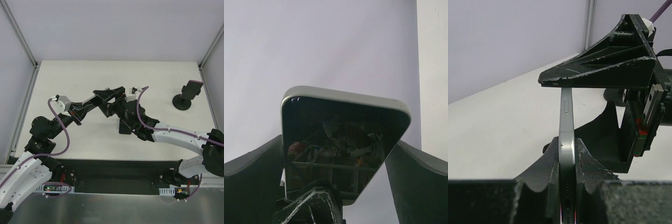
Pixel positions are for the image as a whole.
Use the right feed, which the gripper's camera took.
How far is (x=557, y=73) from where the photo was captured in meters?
0.15

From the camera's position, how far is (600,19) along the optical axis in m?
0.91

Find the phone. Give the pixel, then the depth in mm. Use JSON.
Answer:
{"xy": [567, 120], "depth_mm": 124}

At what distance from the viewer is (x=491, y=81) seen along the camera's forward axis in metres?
0.75

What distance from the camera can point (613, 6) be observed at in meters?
0.84

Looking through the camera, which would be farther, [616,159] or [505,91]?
[505,91]

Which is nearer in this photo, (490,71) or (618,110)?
(618,110)

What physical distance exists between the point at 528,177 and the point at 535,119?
55.3 centimetres

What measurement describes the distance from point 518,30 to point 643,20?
0.61 metres

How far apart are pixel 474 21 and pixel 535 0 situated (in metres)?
0.22

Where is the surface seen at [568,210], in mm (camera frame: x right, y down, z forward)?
(4, 51, 109)

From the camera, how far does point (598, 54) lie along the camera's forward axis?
0.568ft

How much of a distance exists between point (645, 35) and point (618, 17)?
0.75 metres

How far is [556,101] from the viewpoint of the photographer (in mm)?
704

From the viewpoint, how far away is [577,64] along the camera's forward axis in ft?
0.54

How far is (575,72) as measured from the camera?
0.511 feet

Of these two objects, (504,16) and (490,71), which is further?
(490,71)

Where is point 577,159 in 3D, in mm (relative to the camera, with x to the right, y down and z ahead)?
(9, 23, 101)
